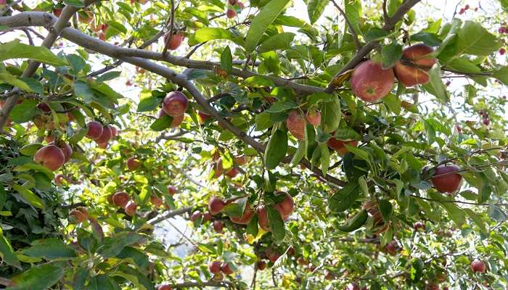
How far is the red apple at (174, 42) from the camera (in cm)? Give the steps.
Endpoints: (164, 39), (183, 39)
True size ≈ 10.0 cm
Size in the image = 183 − 164 = 19 px
Focal length ≈ 470 px
Depth = focal length × true size / size in the image = 470 × 10.0 / 19 = 247.4 cm
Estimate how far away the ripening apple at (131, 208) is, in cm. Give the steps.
Endpoints: (130, 200), (130, 215)
True size ≈ 9.6 cm
Size in the image = 215 − 200 = 15 px
Depth = focal length × true size / size in the image = 470 × 9.6 / 15 = 300.8 cm
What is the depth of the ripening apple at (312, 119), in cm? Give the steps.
Endpoints: (314, 110), (314, 126)
True size ≈ 4.8 cm
Size in the image = 126 − 110 = 16 px
Depth = focal length × true size / size in the image = 470 × 4.8 / 16 = 141.0 cm
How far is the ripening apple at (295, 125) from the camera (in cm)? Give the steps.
Endpoints: (297, 110), (296, 138)
True size ≈ 8.6 cm
Size in the image = √((297 − 296)² + (138 − 110)²) = 28 px
Depth = focal length × true size / size in the image = 470 × 8.6 / 28 = 144.4 cm
